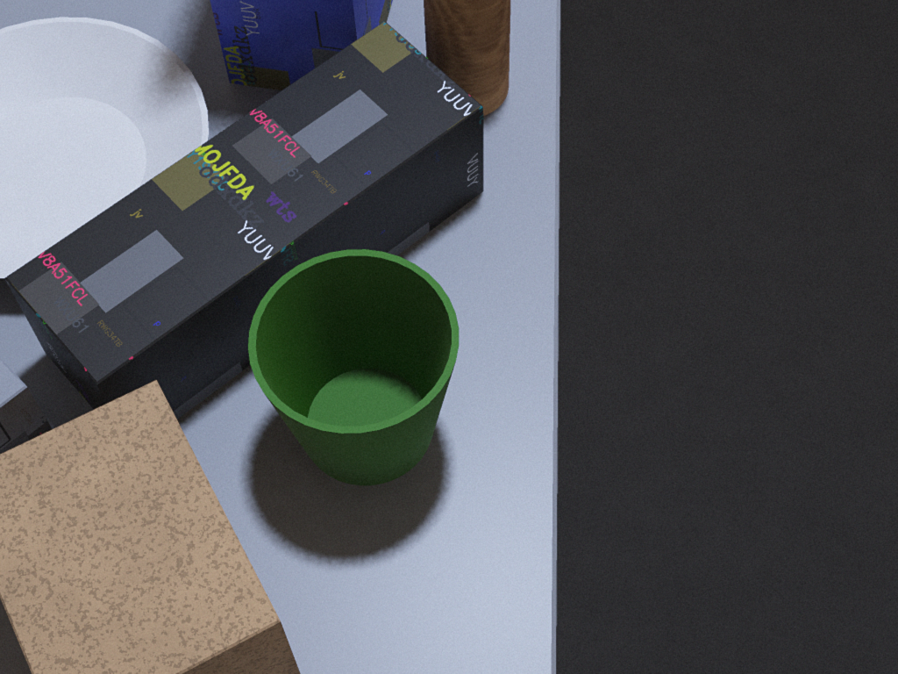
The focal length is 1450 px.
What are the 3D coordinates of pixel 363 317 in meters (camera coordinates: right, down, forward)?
(-0.036, -0.008, 0.616)

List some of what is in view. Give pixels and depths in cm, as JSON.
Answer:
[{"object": "box", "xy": [253, 222], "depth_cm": 60.9}]

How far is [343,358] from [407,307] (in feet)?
0.160

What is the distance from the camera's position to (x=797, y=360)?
1678 mm

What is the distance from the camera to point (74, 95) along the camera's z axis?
2.373 ft

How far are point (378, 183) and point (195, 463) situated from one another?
15.1 centimetres

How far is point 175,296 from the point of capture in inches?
23.30

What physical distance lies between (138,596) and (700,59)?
1.524 meters

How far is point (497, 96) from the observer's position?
709 millimetres

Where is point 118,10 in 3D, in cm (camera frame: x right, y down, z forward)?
(-17.3, -17.1, 75.7)

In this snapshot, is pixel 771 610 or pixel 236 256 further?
pixel 771 610

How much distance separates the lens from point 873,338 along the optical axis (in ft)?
5.546

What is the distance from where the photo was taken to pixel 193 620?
1.685 ft

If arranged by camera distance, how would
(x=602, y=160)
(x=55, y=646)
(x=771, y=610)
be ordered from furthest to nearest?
(x=602, y=160) → (x=771, y=610) → (x=55, y=646)

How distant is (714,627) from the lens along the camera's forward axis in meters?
1.523

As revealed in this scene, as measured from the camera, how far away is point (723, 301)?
5.641ft

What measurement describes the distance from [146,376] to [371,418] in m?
0.100

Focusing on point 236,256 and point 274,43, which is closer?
point 236,256
